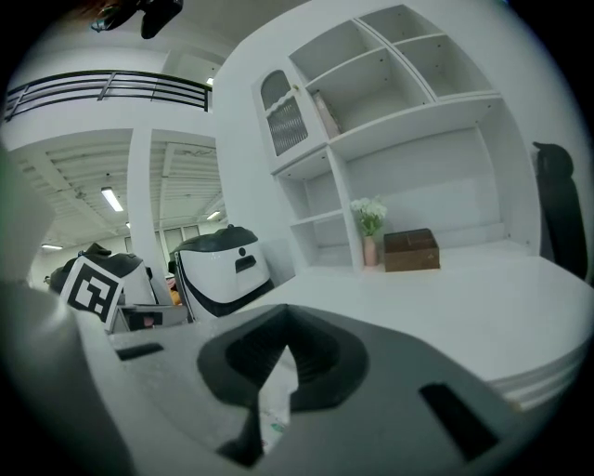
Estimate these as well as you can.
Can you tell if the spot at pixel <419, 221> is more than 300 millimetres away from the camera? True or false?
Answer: True
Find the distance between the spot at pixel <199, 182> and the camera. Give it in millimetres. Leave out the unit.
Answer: 2538
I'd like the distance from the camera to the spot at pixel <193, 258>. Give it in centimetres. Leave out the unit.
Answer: 67
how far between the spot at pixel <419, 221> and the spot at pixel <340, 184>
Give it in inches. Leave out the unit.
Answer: 16
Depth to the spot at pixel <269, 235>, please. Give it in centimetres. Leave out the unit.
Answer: 108
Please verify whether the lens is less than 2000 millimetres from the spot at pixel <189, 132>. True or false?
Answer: True
